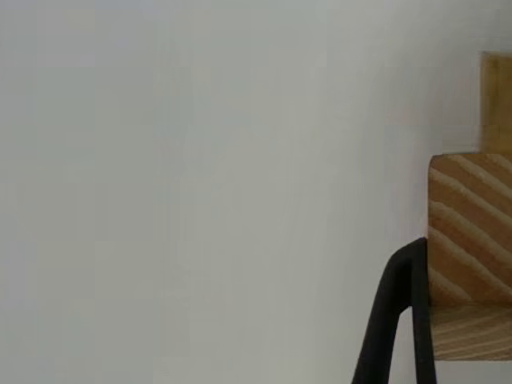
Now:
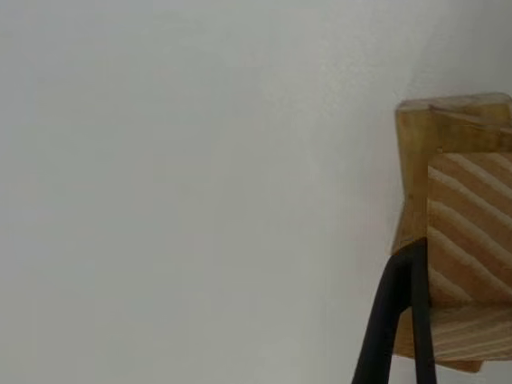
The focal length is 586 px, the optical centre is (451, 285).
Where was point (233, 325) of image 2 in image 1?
[298, 248]
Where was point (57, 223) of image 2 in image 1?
[146, 153]
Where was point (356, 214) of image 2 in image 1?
[412, 147]
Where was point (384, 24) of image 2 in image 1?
out of view
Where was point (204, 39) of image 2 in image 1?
out of view
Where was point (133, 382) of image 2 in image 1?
[206, 300]
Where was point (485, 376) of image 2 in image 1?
out of view
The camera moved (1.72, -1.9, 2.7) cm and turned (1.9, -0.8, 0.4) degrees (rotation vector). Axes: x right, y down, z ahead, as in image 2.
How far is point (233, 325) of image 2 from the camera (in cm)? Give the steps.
In image 1: (298, 248)
Lens distortion: small
With the camera's turn undone = (298, 248) rotated by (-1.9, 0.8, -0.4) degrees = (307, 269)
Shift in x = 307 − 233 = 74 px
Pixels from centre = 307 − 451 = -144 px
Depth = (focal length × move right − pixels from centre × move ahead) ÷ shift = (586 × 1.72 − (-144) × 2.7) ÷ 74 = (1007.92 − (-388.8)) ÷ 74 = 1396.72 ÷ 74 = 18.9 cm
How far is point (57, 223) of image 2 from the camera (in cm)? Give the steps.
In image 1: (146, 153)
Lens distortion: small
With the camera's turn undone = (146, 153) rotated by (-1.9, 0.8, -0.4) degrees = (158, 176)
Shift in x = 158 − 57 = 101 px
Pixels from centre = 158 − 451 = -293 px
Depth = (focal length × move right − pixels from centre × move ahead) ÷ shift = (586 × 1.72 − (-293) × 2.7) ÷ 101 = (1007.92 − (-791.1)) ÷ 101 = 1799.02 ÷ 101 = 17.8 cm
